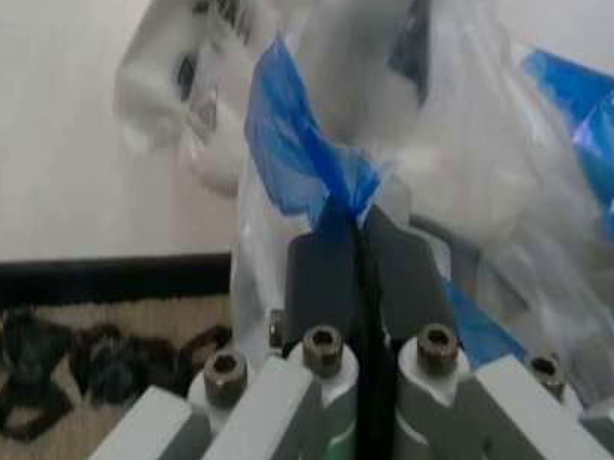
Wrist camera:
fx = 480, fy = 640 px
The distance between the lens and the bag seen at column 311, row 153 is 13.6 centimetres.
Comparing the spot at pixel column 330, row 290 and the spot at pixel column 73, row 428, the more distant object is the spot at pixel column 73, row 428.
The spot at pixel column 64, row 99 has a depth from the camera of 41.2 centimetres.
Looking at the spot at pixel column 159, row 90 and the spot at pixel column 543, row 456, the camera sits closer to the spot at pixel column 543, row 456.
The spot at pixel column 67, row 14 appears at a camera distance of 37.6 centimetres.
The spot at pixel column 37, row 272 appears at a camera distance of 49.7 centimetres.
